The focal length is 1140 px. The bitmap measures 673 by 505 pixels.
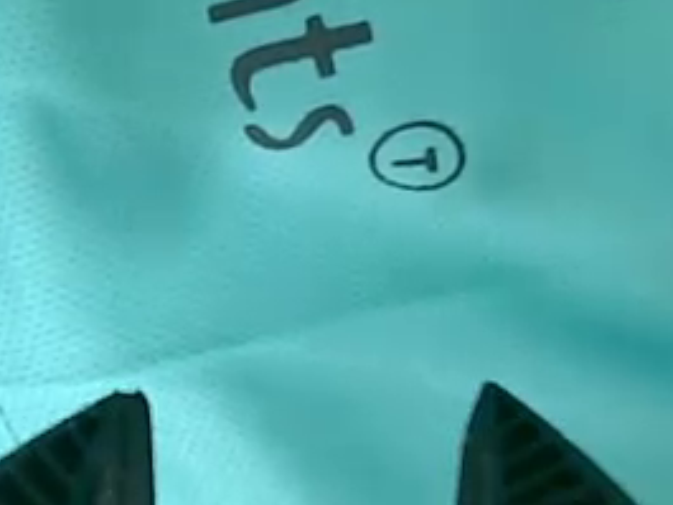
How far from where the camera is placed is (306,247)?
0.151 m

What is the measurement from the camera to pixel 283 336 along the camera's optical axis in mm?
155

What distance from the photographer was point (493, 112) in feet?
0.485

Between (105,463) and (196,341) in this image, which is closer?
(105,463)

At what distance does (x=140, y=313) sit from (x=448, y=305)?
41mm

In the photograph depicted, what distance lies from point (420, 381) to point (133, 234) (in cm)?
4.4

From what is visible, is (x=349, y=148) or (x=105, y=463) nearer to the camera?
(x=105, y=463)

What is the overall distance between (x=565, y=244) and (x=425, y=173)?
21 millimetres

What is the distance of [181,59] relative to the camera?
0.473 ft

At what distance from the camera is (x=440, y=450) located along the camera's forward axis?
0.534 feet

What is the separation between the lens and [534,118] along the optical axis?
0.149 m

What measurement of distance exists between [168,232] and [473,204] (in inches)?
1.57

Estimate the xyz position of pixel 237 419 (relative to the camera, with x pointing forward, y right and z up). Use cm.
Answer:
(15.7, -1.4, -2.3)

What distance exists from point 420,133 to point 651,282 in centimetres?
3.8

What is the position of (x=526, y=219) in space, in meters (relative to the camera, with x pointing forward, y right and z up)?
(0.153, 0.025, 0.004)

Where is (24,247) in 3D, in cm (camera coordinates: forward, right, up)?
(15.0, -4.1, 0.1)

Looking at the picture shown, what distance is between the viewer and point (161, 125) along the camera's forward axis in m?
0.147

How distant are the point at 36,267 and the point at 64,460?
0.043 metres

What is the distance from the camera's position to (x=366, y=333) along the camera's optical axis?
0.156 m

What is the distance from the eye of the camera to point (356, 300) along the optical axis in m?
0.154

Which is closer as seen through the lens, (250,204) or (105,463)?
(105,463)
